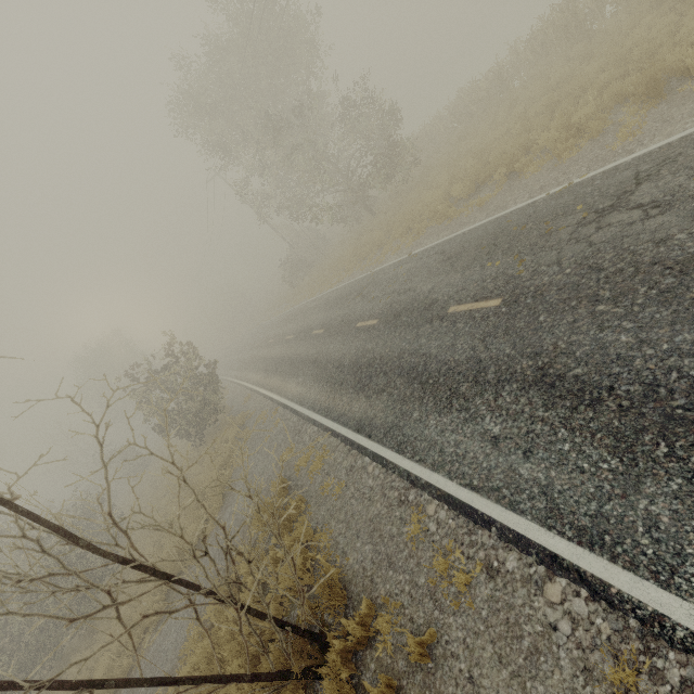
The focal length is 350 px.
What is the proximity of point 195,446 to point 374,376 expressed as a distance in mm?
16285

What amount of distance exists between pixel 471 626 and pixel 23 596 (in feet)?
64.0

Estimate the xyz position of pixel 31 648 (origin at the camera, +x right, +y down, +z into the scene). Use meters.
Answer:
(-12.43, 11.91, 13.69)

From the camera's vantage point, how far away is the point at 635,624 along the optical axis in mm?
2941

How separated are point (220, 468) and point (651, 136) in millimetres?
17803

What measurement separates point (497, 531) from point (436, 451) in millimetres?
1636

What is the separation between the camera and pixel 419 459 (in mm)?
6023

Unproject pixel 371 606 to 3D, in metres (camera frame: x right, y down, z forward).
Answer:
(0.35, 3.75, 5.01)

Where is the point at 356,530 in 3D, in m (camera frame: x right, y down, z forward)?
(0.17, 3.37, 6.37)

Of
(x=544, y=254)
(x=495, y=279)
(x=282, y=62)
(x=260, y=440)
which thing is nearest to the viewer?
(x=544, y=254)

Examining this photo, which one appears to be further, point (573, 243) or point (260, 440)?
point (260, 440)

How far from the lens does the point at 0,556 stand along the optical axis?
21.0m

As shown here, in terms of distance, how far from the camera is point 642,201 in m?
5.68

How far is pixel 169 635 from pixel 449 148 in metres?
25.2

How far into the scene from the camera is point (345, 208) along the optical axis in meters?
27.3

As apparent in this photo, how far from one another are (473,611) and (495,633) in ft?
1.06

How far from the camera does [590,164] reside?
316 inches

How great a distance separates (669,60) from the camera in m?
7.46

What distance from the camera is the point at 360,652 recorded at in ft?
15.7

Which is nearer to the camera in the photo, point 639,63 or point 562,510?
point 562,510

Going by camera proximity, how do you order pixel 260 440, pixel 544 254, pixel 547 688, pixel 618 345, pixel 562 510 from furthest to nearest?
pixel 260 440 > pixel 544 254 > pixel 618 345 > pixel 562 510 > pixel 547 688

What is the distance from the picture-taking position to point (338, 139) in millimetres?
20750

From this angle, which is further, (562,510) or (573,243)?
(573,243)
